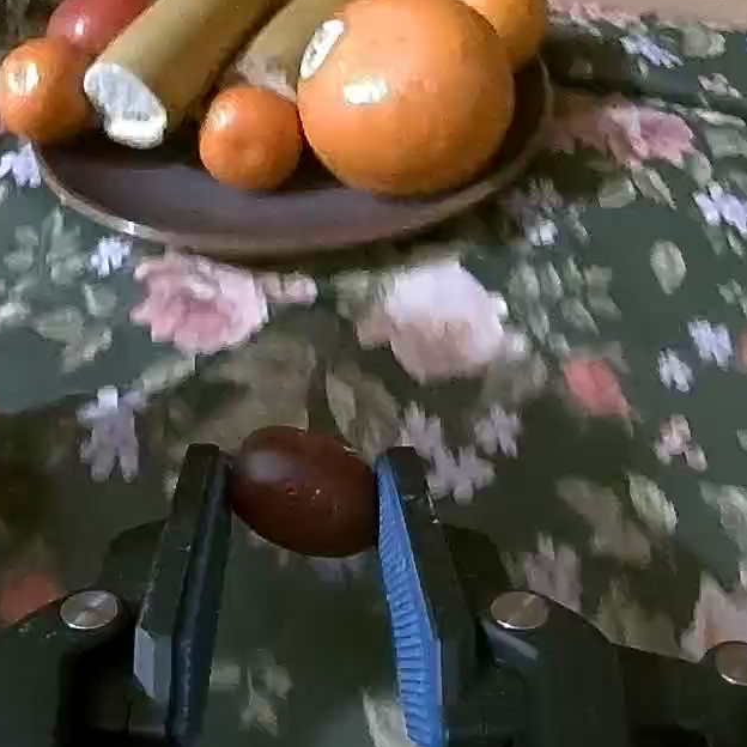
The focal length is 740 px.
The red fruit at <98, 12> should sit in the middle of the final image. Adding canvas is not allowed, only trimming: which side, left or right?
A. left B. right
B
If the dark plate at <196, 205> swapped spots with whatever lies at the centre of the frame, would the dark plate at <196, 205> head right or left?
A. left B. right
B
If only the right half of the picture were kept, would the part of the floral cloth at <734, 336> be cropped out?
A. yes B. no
B
